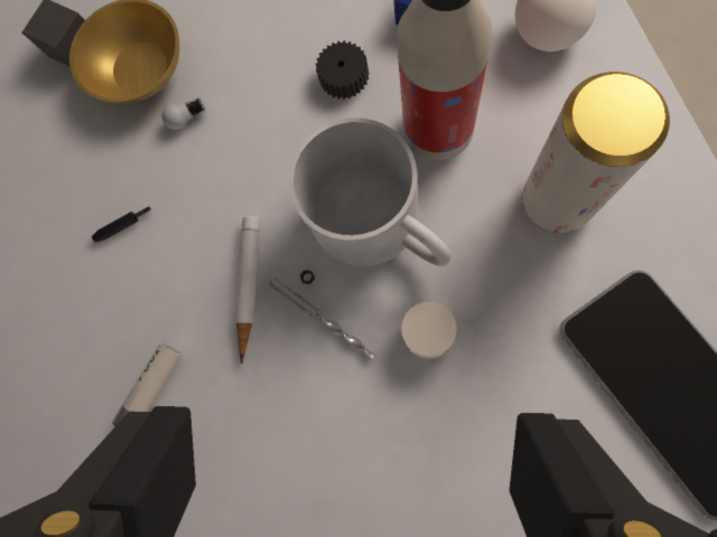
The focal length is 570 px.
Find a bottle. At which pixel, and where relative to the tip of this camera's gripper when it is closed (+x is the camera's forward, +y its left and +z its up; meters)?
(441, 73), offset (0.208, -0.048, 0.145)

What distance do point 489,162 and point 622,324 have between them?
0.493ft

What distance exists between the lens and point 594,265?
40.9 cm

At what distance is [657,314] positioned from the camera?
15.32 inches

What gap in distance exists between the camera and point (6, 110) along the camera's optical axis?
49.1cm

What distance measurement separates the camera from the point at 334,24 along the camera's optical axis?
1.553ft

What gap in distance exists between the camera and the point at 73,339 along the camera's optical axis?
44.1cm

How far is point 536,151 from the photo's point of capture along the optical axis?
431 mm

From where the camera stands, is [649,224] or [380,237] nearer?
[380,237]

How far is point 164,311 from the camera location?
1.435 ft

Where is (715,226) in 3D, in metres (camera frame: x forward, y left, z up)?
(0.405, -0.253, 0.030)

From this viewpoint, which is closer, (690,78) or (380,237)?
(380,237)

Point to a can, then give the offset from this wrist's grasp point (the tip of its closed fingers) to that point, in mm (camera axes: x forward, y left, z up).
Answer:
(594, 149), offset (178, -120, 96)

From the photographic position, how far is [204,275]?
440 mm

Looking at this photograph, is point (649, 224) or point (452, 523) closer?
point (452, 523)

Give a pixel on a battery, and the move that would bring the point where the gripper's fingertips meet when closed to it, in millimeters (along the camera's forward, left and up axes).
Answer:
[149, 382], offset (297, 148, -46)

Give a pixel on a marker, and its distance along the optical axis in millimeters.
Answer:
(247, 281), 421 millimeters

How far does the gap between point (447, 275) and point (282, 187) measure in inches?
5.72

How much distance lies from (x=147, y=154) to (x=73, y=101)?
0.087 meters

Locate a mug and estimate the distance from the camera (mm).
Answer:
(361, 194), 435 mm

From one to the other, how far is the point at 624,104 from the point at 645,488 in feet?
0.816

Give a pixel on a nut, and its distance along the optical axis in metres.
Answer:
(303,274), 0.427 metres

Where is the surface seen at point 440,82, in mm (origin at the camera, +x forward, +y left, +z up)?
(327, -47, 107)
